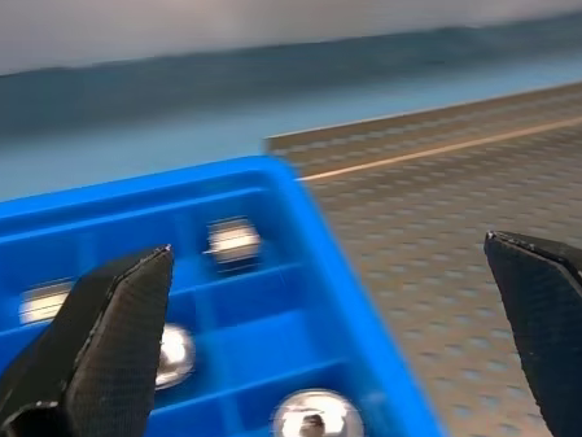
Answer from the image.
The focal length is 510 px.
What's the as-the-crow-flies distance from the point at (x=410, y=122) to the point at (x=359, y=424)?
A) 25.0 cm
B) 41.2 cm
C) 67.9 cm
A
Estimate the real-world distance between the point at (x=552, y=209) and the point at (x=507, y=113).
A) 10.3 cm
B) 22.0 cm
A
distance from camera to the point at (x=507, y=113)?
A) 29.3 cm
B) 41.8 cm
B
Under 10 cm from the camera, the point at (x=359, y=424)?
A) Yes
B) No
B
